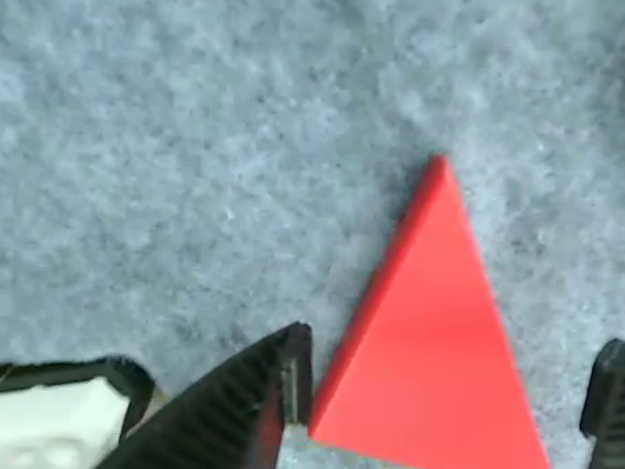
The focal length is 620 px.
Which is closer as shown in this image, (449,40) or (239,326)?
(449,40)

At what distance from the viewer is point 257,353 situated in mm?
113

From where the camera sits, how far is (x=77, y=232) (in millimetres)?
138

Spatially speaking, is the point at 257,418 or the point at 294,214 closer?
the point at 257,418

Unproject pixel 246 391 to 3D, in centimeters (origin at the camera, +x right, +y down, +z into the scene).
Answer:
(-1.1, 2.6, 10.4)

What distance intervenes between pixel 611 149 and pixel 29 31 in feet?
0.37

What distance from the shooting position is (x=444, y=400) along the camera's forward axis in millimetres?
142

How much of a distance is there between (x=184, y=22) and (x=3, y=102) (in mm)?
41

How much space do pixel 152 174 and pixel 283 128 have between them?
0.096 feet

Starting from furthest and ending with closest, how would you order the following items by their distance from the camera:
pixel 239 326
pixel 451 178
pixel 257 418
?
pixel 239 326 > pixel 451 178 > pixel 257 418

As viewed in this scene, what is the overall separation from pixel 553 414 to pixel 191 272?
0.310 ft

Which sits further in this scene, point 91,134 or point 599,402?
point 91,134

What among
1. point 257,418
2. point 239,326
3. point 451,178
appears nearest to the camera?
point 257,418

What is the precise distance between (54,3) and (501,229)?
0.321ft

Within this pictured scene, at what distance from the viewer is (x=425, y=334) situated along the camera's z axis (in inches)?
5.30

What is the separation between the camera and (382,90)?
119mm

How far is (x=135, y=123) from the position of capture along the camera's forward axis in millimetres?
126

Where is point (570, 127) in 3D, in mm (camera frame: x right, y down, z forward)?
(50, -21, 119)

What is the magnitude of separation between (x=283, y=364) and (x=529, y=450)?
0.07m

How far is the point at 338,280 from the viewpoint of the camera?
0.14 metres

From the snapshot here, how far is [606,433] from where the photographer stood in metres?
0.09

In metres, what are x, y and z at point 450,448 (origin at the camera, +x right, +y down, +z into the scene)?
(0.033, 0.051, 0.147)

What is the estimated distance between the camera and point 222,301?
0.14 m
